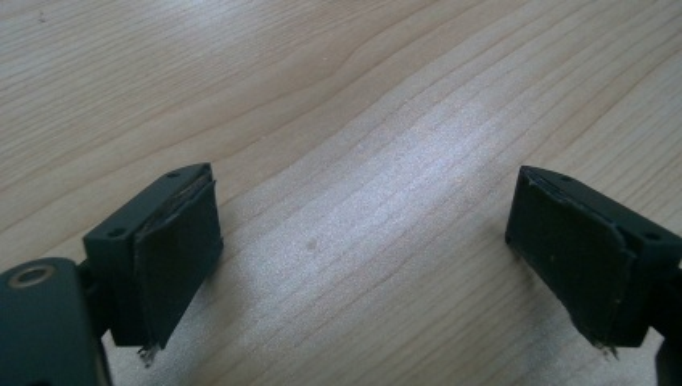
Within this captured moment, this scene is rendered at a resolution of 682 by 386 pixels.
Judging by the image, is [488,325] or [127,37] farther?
[127,37]

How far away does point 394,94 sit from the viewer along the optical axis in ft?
0.405

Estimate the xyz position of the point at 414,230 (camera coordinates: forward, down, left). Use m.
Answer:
(0.103, 0.011, -0.022)

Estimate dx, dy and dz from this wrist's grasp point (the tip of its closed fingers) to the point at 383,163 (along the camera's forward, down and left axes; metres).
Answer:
(0.000, -0.012, -0.004)

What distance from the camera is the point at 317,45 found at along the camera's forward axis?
0.431ft

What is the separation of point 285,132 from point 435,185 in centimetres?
5.1

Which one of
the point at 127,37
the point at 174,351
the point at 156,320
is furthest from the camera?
the point at 127,37

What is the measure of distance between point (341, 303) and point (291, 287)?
0.014 metres

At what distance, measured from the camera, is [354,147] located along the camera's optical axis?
0.374 feet

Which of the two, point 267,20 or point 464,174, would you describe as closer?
point 464,174

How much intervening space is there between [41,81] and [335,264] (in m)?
0.122

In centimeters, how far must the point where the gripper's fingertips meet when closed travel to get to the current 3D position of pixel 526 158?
5.3

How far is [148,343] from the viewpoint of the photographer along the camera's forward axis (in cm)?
6.4

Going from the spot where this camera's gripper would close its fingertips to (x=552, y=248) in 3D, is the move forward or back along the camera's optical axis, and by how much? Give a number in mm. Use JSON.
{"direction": "back", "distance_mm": 33}

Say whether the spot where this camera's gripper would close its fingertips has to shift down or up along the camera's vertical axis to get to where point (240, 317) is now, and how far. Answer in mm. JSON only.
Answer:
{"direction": "down", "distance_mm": 31}

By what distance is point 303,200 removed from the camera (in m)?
0.106

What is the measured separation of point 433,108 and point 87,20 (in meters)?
0.136

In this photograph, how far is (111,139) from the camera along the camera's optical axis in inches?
4.45

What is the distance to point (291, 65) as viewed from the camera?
12.7cm

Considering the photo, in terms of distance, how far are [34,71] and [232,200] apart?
3.57 inches

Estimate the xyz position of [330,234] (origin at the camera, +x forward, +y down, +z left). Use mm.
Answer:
(102, 12, 3)

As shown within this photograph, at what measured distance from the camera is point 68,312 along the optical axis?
5.2 centimetres

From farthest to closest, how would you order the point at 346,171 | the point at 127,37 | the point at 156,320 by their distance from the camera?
the point at 127,37 > the point at 346,171 > the point at 156,320

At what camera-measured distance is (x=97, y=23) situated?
134 mm

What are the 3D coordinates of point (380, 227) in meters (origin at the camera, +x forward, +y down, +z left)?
(0.103, 0.010, -0.012)

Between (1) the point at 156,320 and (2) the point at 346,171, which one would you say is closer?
(1) the point at 156,320

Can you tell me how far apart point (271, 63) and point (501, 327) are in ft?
0.372
